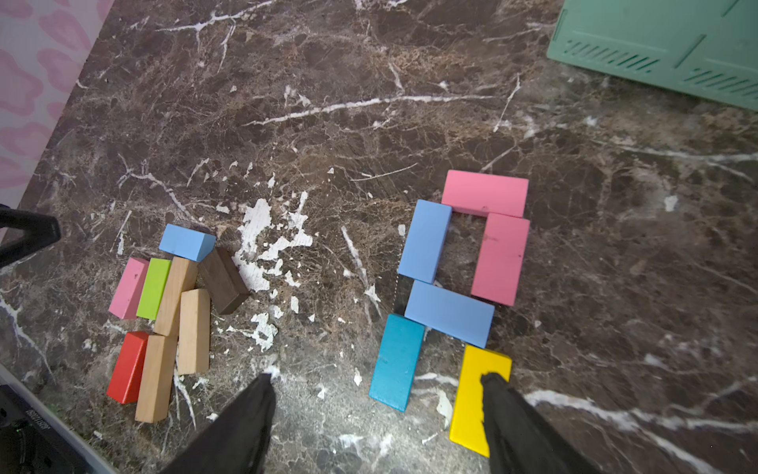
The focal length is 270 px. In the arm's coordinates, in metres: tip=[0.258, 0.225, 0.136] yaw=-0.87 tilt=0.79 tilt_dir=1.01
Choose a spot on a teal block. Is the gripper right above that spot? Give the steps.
Teal block: at (397, 362)
Where the gripper would land: (424, 351)
Gap right in the picture ≈ -0.018 m
Gap up in the picture ≈ -0.006 m
Picture right, in the arm's axes = (cos(yaw), sin(yaw)) = (cos(-0.87), sin(-0.87)) = (0.645, -0.764)
Picture up, in the arm's axes = (-sin(yaw), cos(yaw)) = (0.764, 0.645)
Move = gap right × picture right + gap up × picture up = -0.018 × (0.645, -0.764) + (-0.006) × (0.764, 0.645) = (-0.016, 0.010) m
Goal = tip + move = (0.258, 0.225) + (-0.016, 0.010) = (0.242, 0.235) m
Length of the move = √((-0.016)² + 0.010²) = 0.019 m
Lined up (within 0.02 m)? 0.019 < 0.02, so yes
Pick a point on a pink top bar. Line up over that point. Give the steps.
Pink top bar: at (485, 192)
Where the gripper would land: (424, 351)
Gap right in the picture ≈ 0.054 m
Gap up in the picture ≈ 0.112 m
Picture right, in the arm's axes = (cos(yaw), sin(yaw)) = (cos(-0.87), sin(-0.87)) = (0.645, -0.764)
Picture up, in the arm's axes = (-sin(yaw), cos(yaw)) = (0.764, 0.645)
Move = gap right × picture right + gap up × picture up = 0.054 × (0.645, -0.764) + 0.112 × (0.764, 0.645) = (0.120, 0.031) m
Goal = tip + move = (0.258, 0.225) + (0.120, 0.031) = (0.378, 0.256) m
Length of the move = √(0.120² + 0.031²) = 0.124 m
Lined up before the move (within 0.02 m)? 0.124 ≥ 0.02, so no
